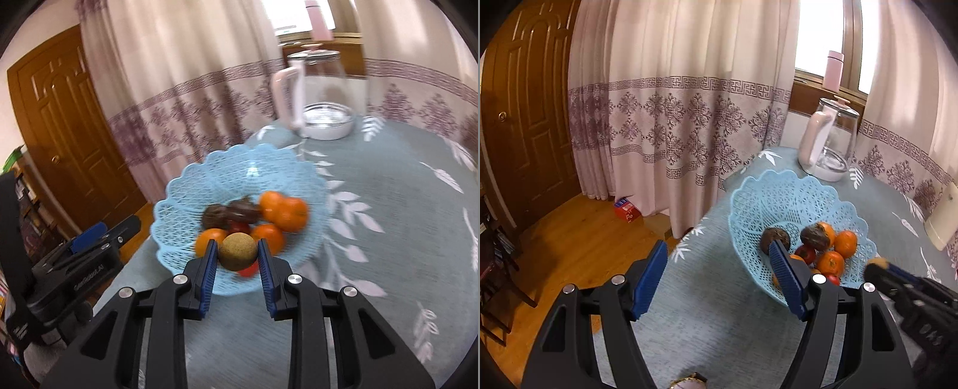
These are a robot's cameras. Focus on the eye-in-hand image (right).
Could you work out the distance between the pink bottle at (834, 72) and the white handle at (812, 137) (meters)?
About 0.383 m
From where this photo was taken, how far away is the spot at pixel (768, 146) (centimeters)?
About 65.2 cm
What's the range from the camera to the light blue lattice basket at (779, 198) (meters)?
About 0.276 m
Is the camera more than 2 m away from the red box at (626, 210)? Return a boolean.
False
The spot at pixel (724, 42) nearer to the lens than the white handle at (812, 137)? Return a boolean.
False
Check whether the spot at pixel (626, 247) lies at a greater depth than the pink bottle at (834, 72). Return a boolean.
True
